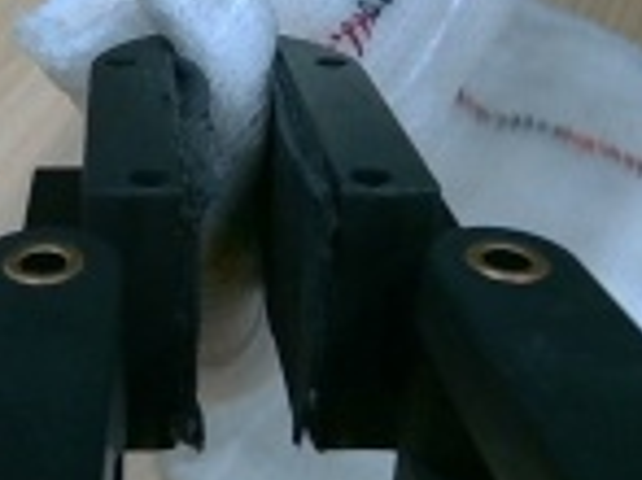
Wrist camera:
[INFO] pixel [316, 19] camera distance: 11.8 cm.
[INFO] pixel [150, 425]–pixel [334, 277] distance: 2.0 cm.
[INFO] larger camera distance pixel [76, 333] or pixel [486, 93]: Pixel [486, 93].
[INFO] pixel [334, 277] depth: 7.8 cm.
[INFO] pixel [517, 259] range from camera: 7.6 cm.
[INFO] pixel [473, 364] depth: 6.6 cm.
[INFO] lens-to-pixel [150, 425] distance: 8.1 cm.
